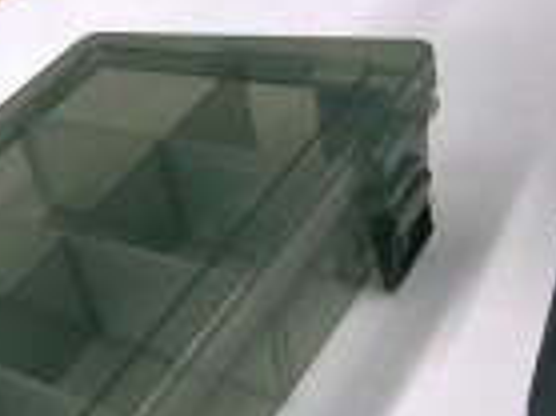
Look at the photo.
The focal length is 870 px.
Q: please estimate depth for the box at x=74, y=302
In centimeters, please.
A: Depth: 24.5 cm.
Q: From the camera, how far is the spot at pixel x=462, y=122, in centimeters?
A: 33.3 cm.
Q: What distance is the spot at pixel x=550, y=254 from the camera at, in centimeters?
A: I'd estimate 27.0 cm.
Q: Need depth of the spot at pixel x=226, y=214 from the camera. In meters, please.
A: I'd say 0.275 m.
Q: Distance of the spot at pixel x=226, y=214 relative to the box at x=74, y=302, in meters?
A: Roughly 0.057 m in a straight line.
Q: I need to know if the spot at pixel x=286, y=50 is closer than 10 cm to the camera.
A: No.
